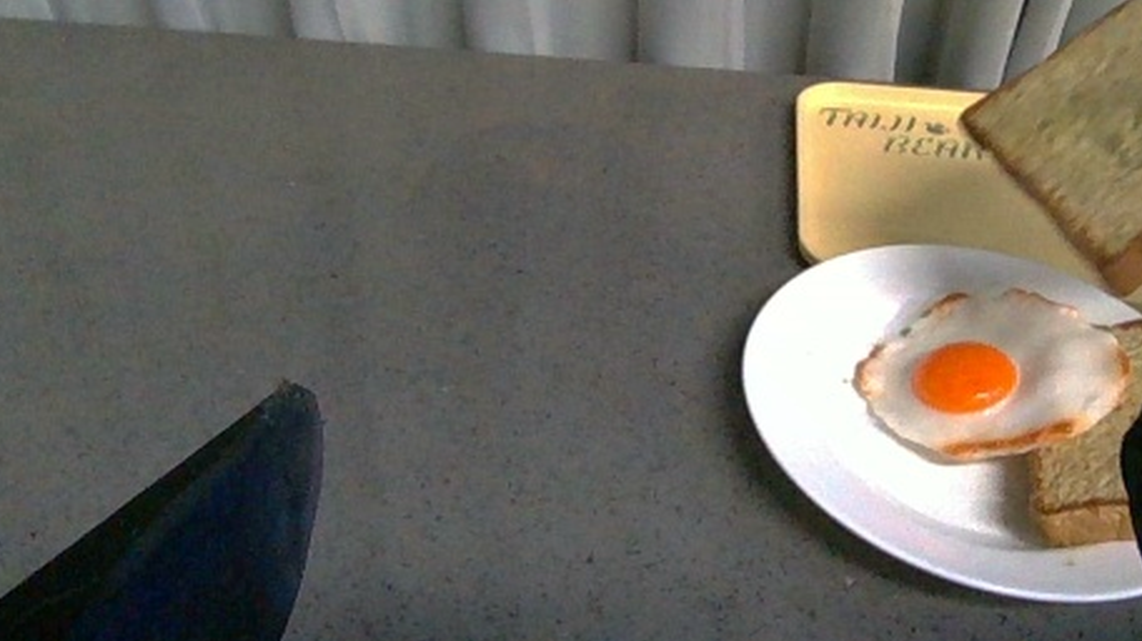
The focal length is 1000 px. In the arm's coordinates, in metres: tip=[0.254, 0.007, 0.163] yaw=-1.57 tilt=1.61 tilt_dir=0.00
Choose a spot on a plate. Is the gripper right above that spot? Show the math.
Plate: at (957, 522)
Where the gripper would land: below the picture
Offset right in the picture ≈ 0.127 m
Offset up in the picture ≈ 0.203 m
Picture right, in the arm's axes = (cos(yaw), sin(yaw)) = (cos(-1.57), sin(-1.57)) = (0.001, -1.000)
Picture up, in the arm's axes = (-sin(yaw), cos(yaw)) = (1.000, 0.001)
Move = offset right × picture right + offset up × picture up = 0.127 × (0.001, -1.000) + 0.203 × (1.000, 0.001) = (0.203, -0.127) m
Goal = tip + move = (0.254, 0.007) + (0.203, -0.127) = (0.457, -0.120) m
Length of the move = √(0.203² + (-0.127)²) = 0.239 m
Lined up (within 0.02 m)? 0.239 ≥ 0.02, so no
